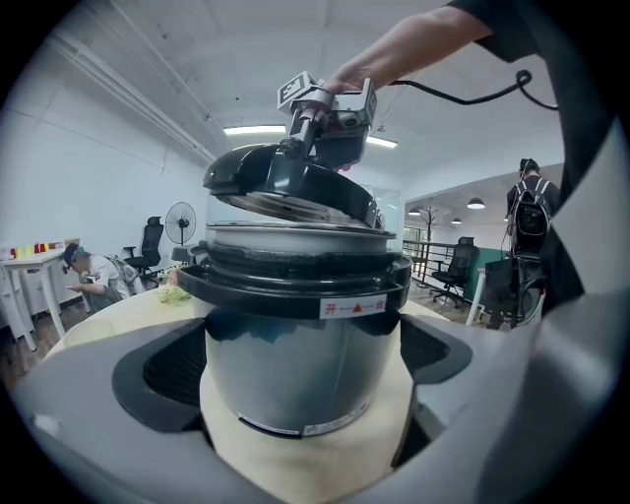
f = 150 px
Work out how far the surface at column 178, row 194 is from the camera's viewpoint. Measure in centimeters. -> 257.2 centimeters.
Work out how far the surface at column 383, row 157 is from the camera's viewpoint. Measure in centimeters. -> 373.6 centimeters.
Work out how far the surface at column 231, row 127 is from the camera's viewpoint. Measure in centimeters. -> 218.0 centimeters.
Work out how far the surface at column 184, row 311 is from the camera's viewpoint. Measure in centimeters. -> 31.0 centimeters.
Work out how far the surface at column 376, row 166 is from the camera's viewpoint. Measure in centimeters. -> 378.4 centimeters.
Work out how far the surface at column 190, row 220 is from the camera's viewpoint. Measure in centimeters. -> 250.4 centimeters.
